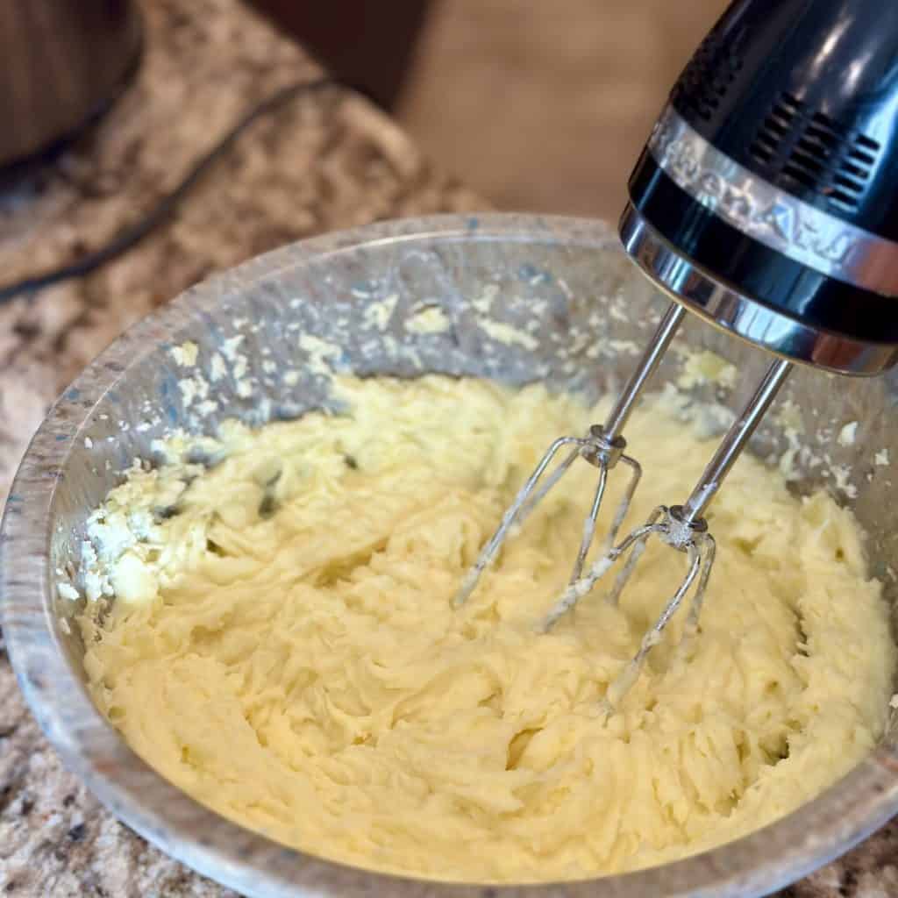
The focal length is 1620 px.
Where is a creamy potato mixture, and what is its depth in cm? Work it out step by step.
Location: (470, 697)
Opposite edges: (92, 596), (885, 690)
Size in the image = sqrt((885 - 92)^2 + (690 - 596)^2) = 799 px
Real size: about 26.0 cm
Depth = focal length * real size / size in the image = 1620 * 26.0 / 799 = 52.7 cm
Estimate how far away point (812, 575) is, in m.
0.548
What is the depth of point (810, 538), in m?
0.557
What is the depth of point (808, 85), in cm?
40.9
